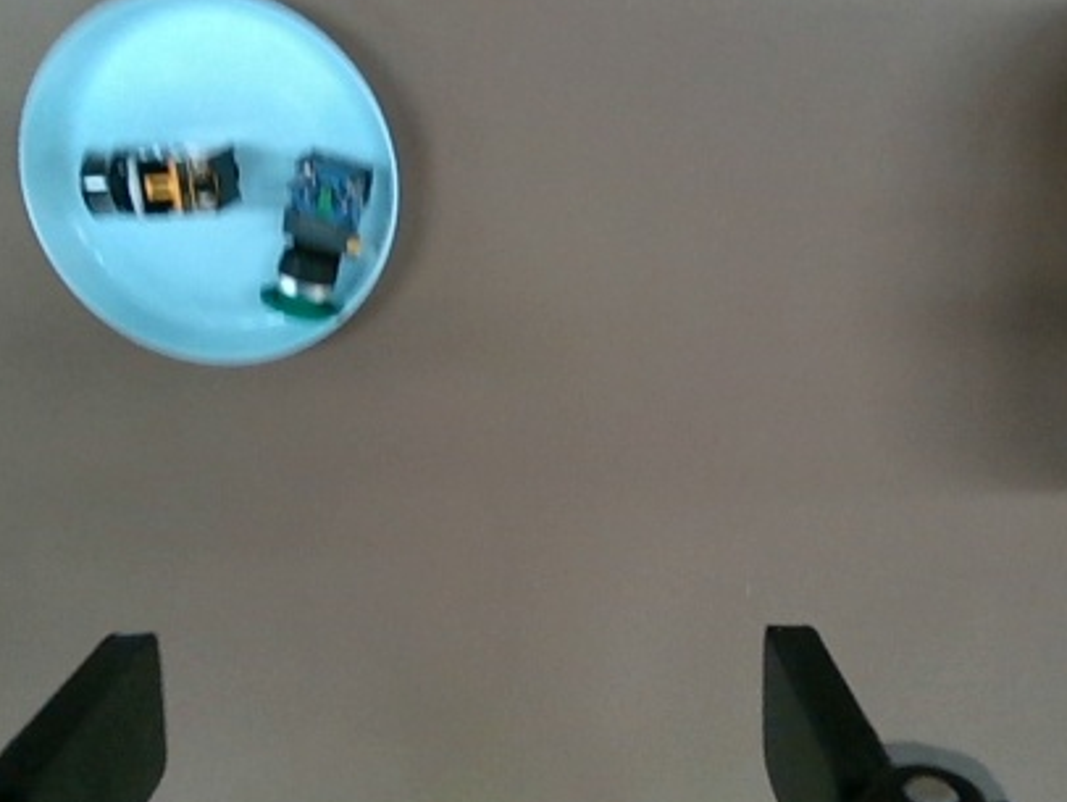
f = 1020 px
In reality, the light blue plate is 0.19 m wide.
